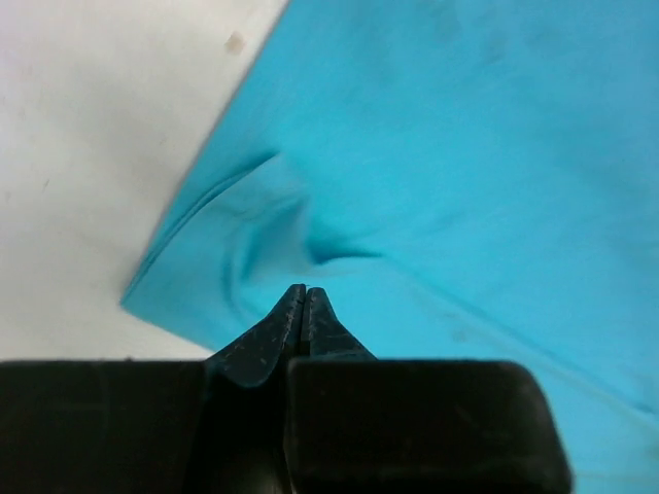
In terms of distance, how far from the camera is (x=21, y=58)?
0.163 meters

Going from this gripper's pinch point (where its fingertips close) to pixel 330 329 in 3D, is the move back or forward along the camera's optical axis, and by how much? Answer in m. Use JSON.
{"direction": "back", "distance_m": 0.049}

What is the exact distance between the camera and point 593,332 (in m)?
0.256

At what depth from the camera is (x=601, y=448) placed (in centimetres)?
30.0

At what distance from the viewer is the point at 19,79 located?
0.545 feet

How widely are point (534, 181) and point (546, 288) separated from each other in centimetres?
6.8

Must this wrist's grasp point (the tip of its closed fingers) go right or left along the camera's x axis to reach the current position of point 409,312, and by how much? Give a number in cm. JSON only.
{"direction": "right", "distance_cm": 5.5}

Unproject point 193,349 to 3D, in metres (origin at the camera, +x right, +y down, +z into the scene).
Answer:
(-0.071, 0.055, 0.223)

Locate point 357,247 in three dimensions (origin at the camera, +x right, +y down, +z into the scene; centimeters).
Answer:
(1.9, -0.2, 21.2)

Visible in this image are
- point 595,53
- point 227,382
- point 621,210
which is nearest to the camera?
point 227,382

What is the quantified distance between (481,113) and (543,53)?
0.126 feet

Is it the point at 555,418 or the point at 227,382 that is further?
the point at 555,418

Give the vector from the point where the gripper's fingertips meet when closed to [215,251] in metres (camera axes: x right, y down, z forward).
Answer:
(-0.046, -0.016, 0.048)

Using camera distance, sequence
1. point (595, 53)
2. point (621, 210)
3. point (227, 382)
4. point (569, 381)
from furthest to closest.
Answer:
point (569, 381) → point (621, 210) → point (595, 53) → point (227, 382)

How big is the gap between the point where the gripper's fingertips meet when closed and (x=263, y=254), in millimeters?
60

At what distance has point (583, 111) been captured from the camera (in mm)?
200

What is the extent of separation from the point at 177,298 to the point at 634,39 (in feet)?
0.840

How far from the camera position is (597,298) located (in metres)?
0.245

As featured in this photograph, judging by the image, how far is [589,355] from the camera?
10.40 inches

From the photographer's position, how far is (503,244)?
222 mm

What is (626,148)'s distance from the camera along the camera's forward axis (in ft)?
0.691

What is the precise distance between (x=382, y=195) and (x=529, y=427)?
7.01 inches

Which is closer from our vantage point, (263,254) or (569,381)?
(263,254)

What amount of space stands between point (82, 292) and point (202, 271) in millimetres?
63

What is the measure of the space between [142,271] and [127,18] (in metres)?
0.113

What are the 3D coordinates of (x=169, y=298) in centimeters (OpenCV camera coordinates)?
(-7.8, 2.5, 20.6)

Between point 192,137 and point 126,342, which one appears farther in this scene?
point 126,342
